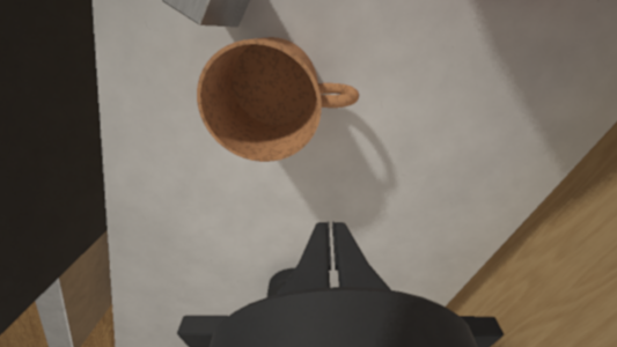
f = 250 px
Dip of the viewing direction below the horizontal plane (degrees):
59°
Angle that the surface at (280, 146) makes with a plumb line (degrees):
0°
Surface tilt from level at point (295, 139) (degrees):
89°
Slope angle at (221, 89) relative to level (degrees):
90°
